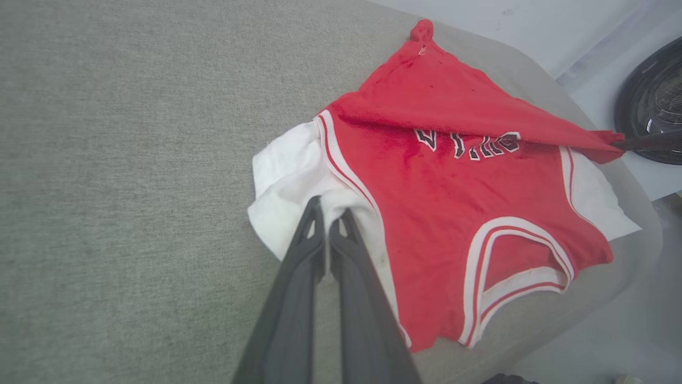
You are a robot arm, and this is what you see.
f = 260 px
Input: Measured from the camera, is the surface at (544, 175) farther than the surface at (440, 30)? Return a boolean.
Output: False
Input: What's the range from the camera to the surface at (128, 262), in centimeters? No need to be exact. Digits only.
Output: 13
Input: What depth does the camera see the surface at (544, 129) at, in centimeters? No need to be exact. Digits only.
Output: 29
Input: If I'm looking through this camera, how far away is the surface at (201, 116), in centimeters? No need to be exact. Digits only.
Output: 18
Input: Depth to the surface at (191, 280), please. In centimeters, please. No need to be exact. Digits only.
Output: 14
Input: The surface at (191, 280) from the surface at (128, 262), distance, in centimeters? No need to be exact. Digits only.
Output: 3
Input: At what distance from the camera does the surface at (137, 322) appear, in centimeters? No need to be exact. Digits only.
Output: 12
